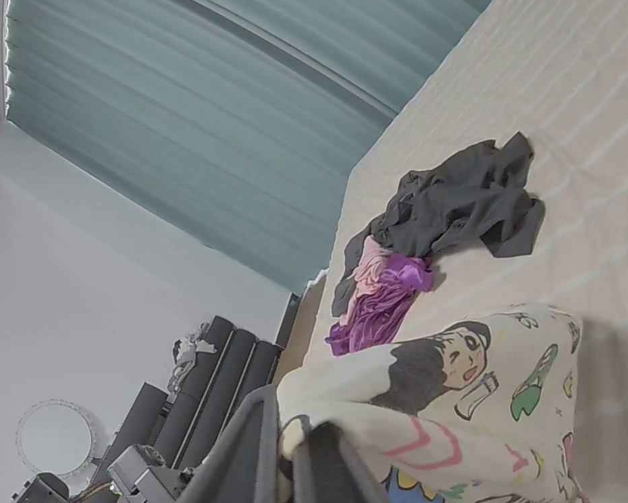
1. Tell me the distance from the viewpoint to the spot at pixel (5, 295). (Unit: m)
1.900 m
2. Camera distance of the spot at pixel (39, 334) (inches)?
76.2 in
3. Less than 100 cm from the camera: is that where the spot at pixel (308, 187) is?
No
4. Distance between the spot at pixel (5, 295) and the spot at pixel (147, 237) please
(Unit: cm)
113.6 cm
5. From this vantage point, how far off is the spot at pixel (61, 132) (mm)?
2120 mm
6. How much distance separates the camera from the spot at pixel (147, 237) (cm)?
236.8 cm
